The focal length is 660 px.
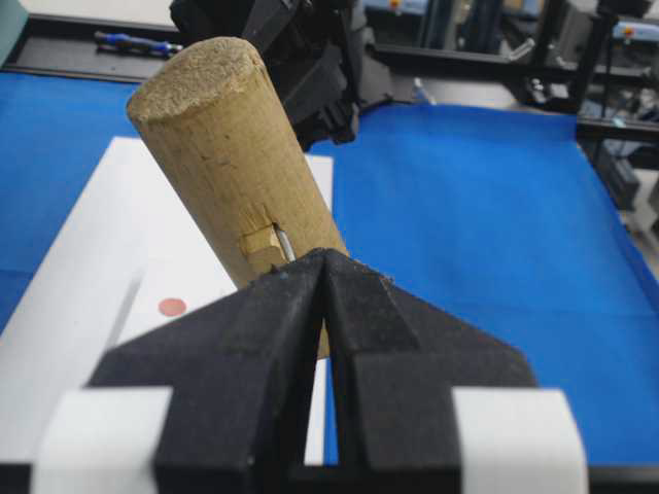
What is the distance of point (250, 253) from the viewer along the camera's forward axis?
0.666ft

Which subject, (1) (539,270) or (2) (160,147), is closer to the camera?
(2) (160,147)

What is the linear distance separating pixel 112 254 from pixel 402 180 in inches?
11.70

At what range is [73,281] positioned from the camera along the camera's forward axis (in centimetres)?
49.8

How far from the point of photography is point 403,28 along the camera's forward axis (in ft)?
11.167

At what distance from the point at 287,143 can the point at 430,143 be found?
553 millimetres

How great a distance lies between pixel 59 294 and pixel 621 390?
0.457 m

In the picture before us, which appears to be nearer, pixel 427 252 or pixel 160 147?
pixel 160 147

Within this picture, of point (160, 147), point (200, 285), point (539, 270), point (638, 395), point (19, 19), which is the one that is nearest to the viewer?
point (638, 395)

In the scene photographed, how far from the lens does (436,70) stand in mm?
908

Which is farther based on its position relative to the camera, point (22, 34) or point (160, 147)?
point (22, 34)

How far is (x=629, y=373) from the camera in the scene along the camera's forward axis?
3.51 inches

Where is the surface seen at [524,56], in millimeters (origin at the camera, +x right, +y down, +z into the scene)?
(294, -266, 930)

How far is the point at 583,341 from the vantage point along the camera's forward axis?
0.099 metres

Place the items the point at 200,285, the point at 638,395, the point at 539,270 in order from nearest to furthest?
1. the point at 638,395
2. the point at 200,285
3. the point at 539,270

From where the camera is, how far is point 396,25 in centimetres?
343.0

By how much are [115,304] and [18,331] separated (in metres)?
0.019

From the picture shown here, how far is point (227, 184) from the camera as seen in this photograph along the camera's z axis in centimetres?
19.7

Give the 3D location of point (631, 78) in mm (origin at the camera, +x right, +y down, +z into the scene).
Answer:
(446, -234, 927)

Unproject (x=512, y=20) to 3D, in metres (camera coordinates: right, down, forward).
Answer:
(0.905, -1.039, 3.042)

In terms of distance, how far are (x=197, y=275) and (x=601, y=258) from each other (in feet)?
1.208

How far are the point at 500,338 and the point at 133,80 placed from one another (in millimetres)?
717

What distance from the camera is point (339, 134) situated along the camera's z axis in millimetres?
382
